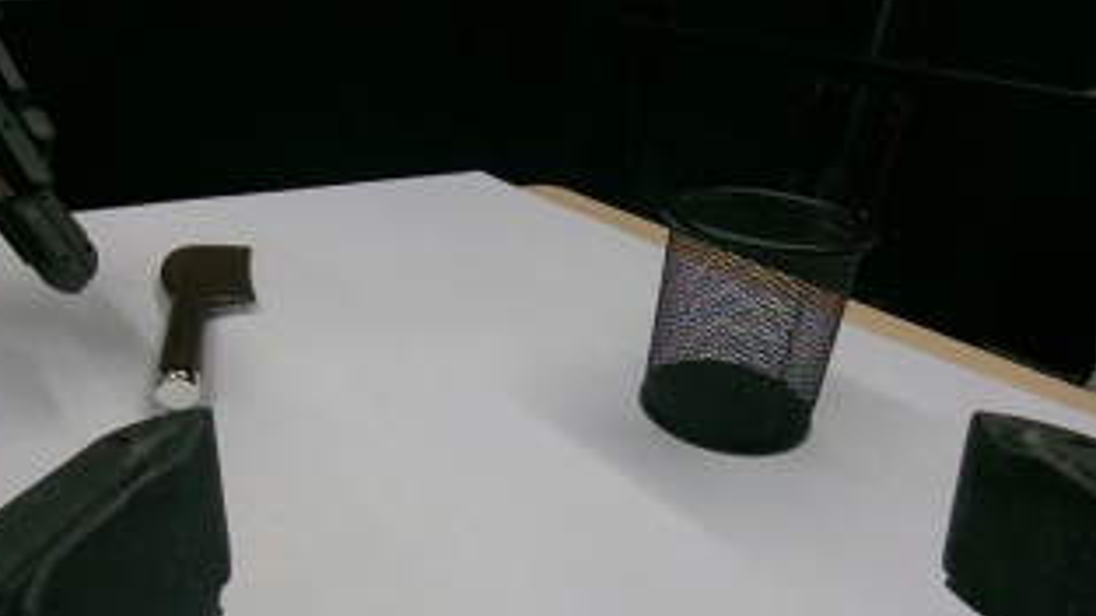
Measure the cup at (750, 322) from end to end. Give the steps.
Actual size ~ 12.3 cm
Edges: (725, 448), (776, 194)
Apparent size = sqrt((776 - 725)**2 + (448 - 194)**2) = 259 px
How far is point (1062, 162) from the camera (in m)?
1.514
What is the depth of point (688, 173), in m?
1.717
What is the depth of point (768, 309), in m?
0.312
